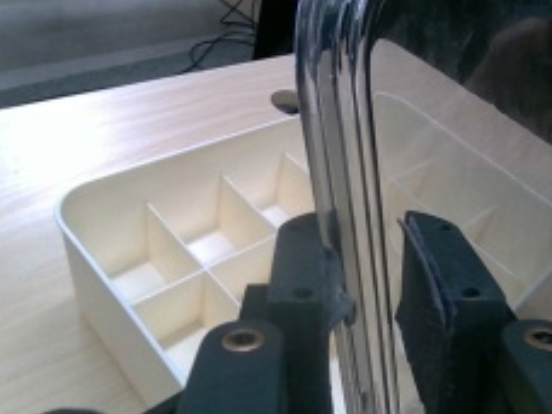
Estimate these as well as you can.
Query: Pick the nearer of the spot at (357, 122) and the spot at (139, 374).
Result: The spot at (357, 122).
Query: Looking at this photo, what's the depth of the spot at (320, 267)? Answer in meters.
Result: 0.086 meters.
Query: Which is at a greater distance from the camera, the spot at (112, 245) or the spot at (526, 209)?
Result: The spot at (112, 245).
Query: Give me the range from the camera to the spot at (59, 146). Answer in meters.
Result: 0.426 meters.
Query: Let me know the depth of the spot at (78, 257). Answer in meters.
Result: 0.265 meters.
